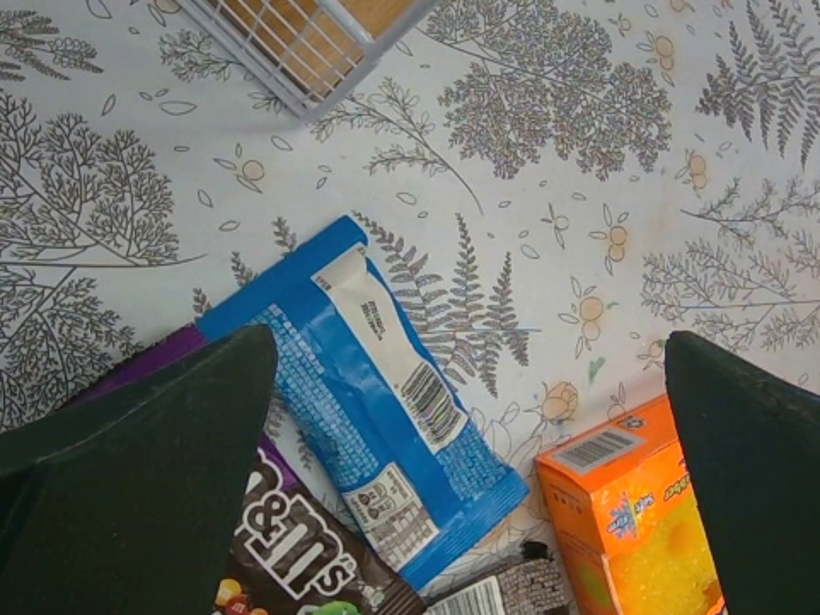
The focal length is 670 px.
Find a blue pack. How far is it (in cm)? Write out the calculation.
Location: (398, 445)
Edge pixels: (271, 268), (484, 534)
Size in pixels = sqrt((484 - 271)^2 + (534 - 268)^2) = 341 px
Physical size ≈ 13.5 cm
Distance from the camera = focal length * physical size / size in pixels = 670 * 13.5 / 341 = 26.5 cm
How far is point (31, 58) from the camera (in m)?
0.21
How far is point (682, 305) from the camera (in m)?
0.33
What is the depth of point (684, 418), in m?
0.14
